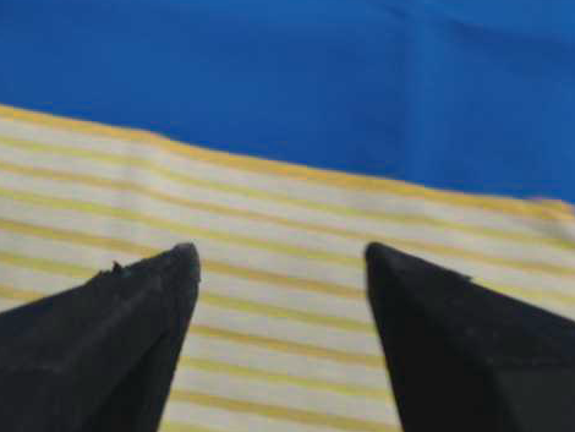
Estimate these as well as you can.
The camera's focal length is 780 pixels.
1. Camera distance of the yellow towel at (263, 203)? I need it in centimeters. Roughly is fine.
Maybe 33 cm.
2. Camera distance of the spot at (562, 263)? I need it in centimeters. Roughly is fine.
Maybe 33 cm.
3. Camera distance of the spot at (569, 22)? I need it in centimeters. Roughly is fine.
Maybe 40 cm.
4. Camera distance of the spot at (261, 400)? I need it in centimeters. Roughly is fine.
Maybe 29 cm.
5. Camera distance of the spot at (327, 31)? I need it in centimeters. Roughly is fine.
Maybe 38 cm.
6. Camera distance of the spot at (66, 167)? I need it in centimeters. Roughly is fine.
Maybe 32 cm.
